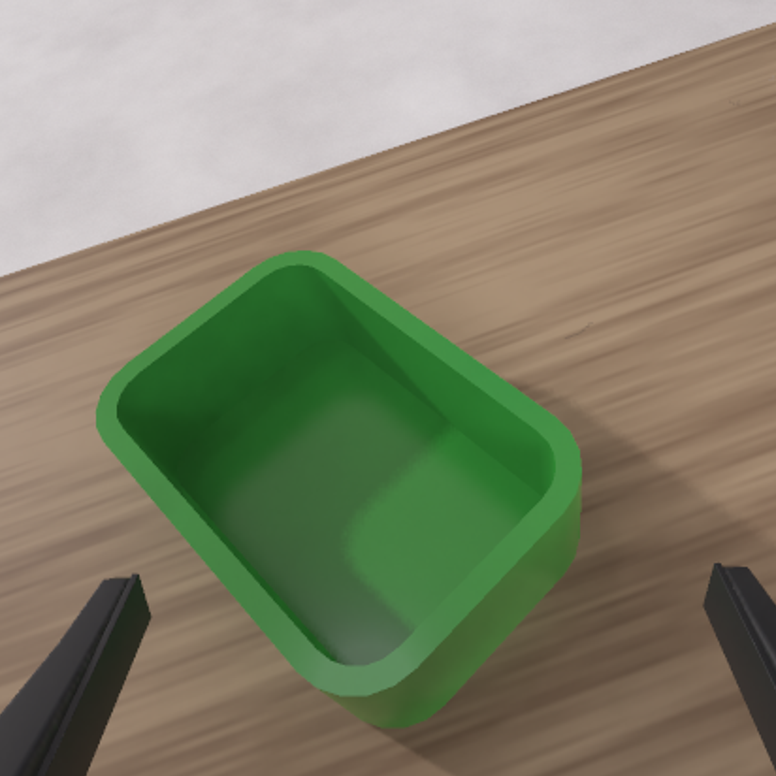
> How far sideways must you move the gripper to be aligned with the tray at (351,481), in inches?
0.8 inches to the left.
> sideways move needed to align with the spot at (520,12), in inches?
1.6 inches to the right.
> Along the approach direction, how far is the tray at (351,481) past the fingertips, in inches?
Around 2.2 inches.
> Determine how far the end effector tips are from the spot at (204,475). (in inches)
Around 3.4 inches.
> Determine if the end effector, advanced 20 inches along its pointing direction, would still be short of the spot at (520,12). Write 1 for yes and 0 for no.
0
